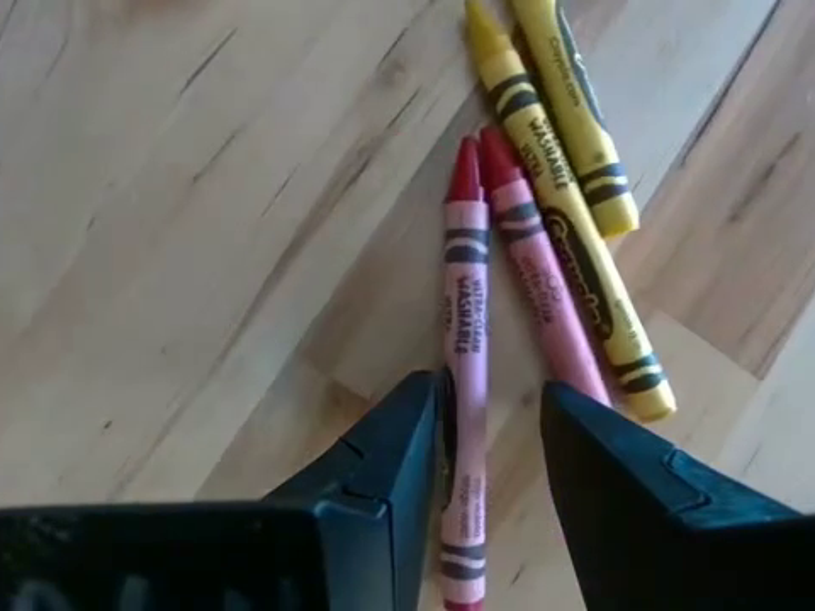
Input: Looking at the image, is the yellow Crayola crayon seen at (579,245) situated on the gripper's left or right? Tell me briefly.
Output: Measured against the claw, the yellow Crayola crayon seen at (579,245) lies right.
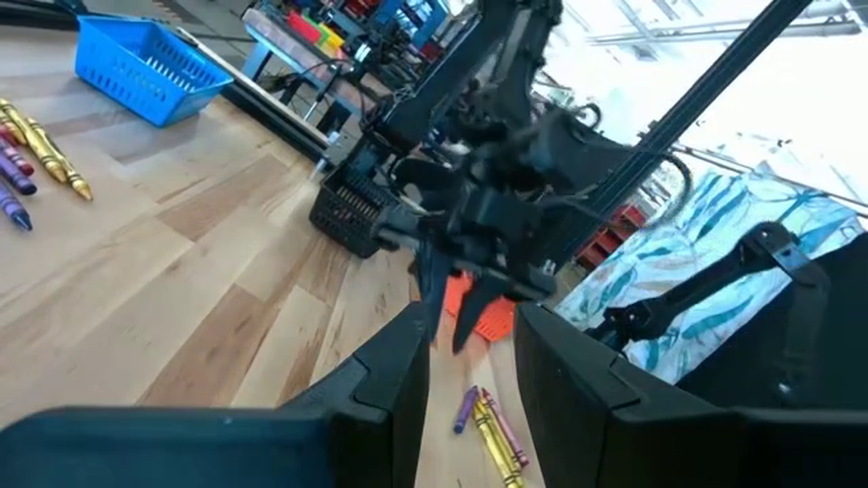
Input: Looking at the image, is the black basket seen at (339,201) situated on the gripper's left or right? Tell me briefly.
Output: Measured against the claw, the black basket seen at (339,201) lies left.
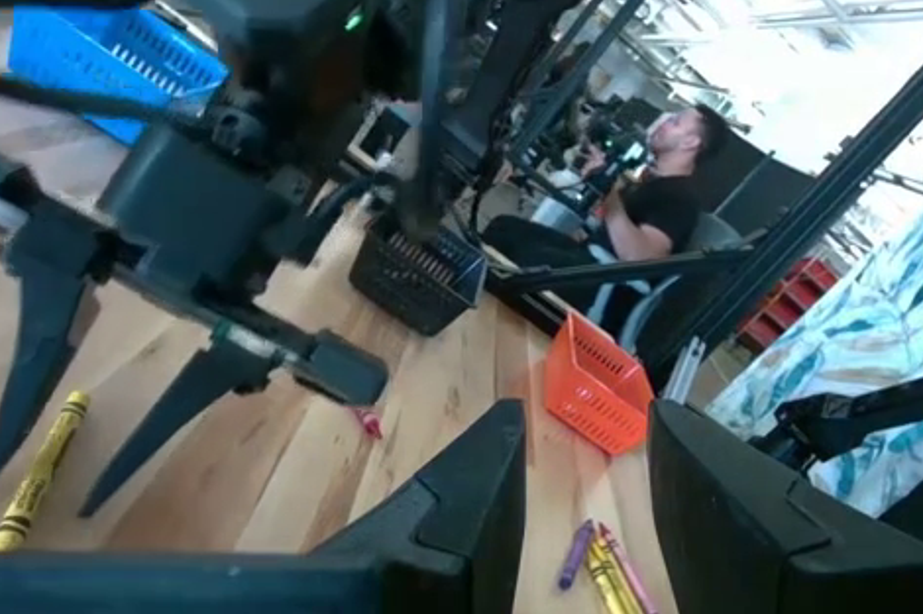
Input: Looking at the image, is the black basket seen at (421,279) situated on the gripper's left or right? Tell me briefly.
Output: Measured against the claw, the black basket seen at (421,279) lies left.
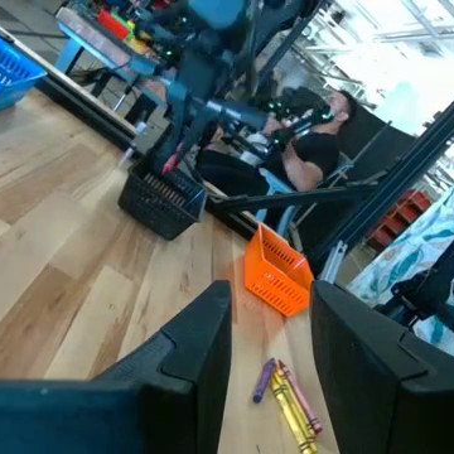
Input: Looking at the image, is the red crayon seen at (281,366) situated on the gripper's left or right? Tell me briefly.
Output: Measured against the claw, the red crayon seen at (281,366) lies right.
